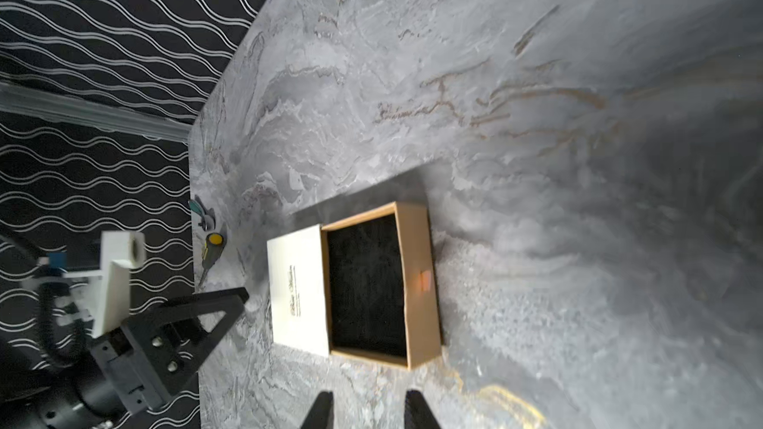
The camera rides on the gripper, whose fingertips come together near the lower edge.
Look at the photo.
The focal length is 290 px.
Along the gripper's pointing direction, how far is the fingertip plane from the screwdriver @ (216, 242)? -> 0.35 meters.
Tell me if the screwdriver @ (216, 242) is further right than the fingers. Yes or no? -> No.
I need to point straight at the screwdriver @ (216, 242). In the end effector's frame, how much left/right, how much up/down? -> Left 0.25 meters / down 0.12 meters.
